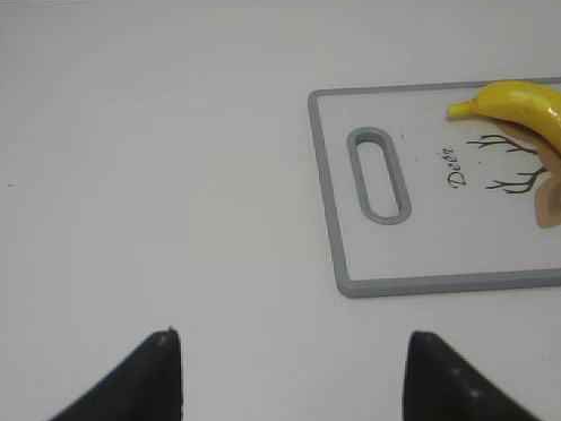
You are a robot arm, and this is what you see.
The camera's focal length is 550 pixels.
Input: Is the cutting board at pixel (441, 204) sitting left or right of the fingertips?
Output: right
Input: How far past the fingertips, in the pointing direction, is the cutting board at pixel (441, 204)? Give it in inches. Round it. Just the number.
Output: 12
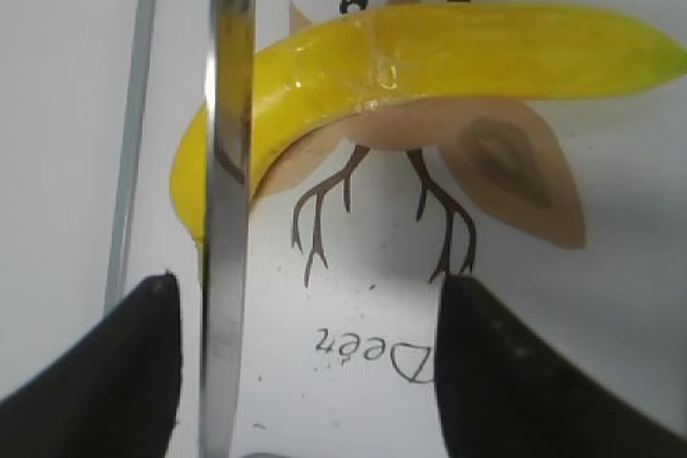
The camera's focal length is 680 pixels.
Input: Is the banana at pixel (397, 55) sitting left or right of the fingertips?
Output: right
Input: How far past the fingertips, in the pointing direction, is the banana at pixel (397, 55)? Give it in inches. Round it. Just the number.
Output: 5
